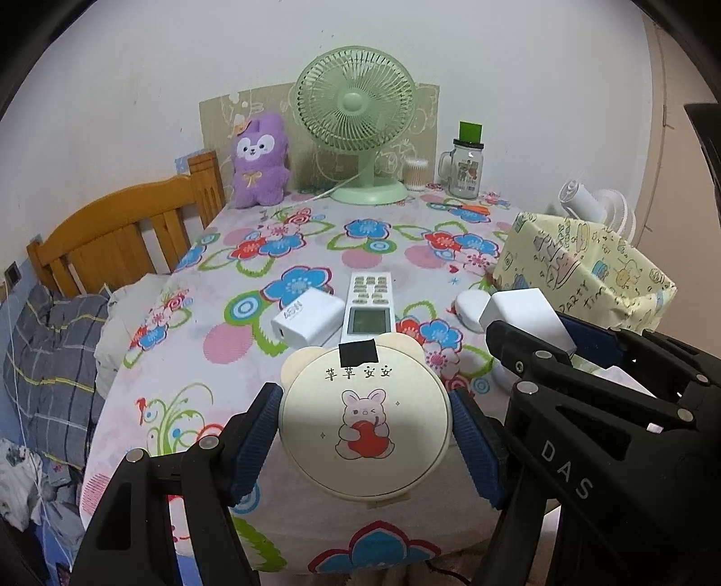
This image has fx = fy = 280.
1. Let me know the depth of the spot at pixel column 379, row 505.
145 millimeters
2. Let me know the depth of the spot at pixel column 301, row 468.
96 millimeters
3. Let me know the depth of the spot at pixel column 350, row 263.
352 millimeters
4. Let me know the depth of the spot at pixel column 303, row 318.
238 millimeters
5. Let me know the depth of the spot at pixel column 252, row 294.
307 millimeters
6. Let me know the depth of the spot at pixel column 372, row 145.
439 millimeters
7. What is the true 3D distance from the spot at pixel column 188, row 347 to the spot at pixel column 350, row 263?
221 millimeters
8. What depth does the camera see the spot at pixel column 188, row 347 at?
244 millimeters
